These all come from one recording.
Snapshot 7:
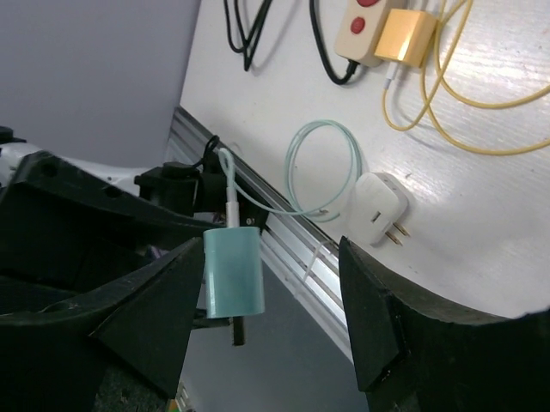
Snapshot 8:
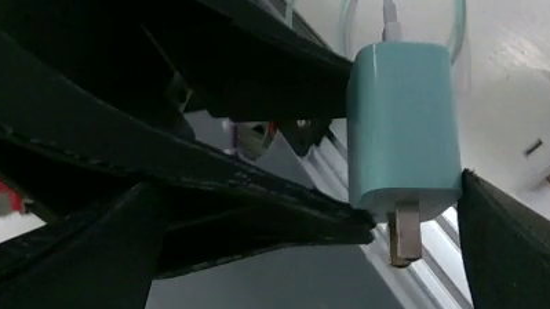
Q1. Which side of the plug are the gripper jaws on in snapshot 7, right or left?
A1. left

